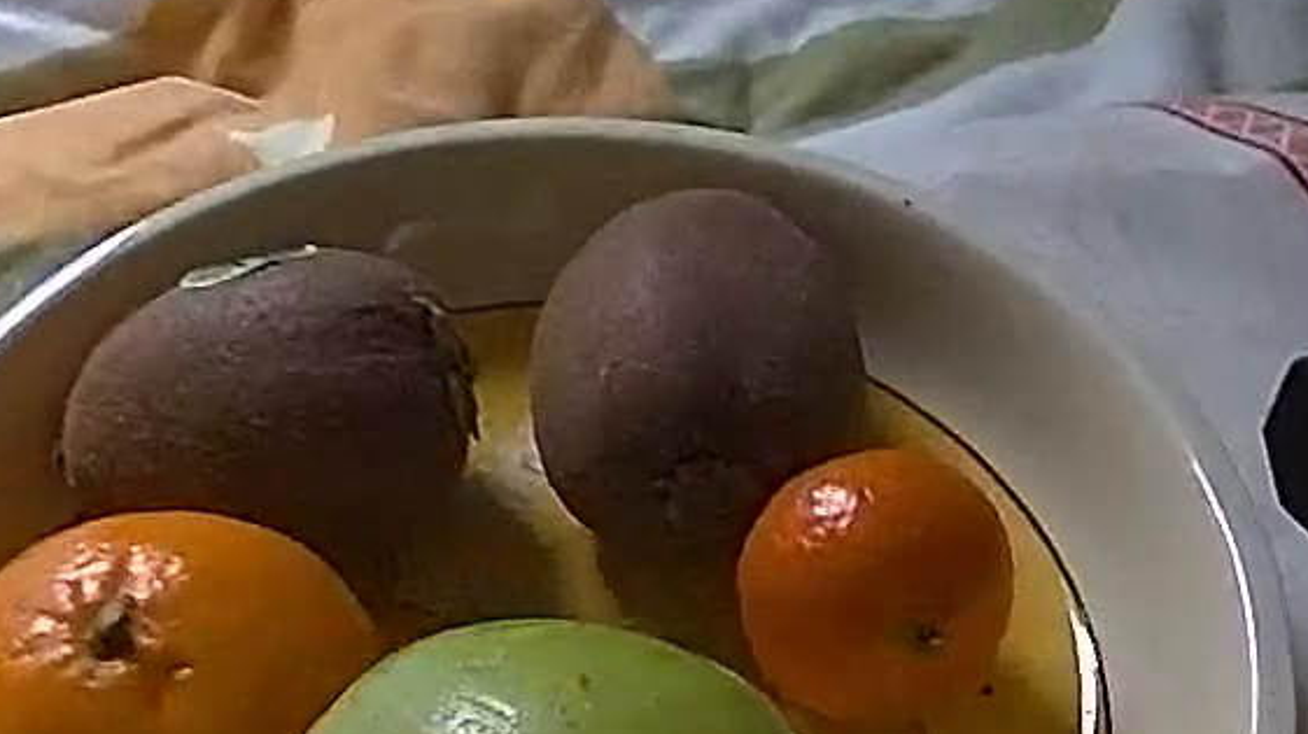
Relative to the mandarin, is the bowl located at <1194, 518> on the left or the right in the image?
right

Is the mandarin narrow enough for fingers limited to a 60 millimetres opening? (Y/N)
Y

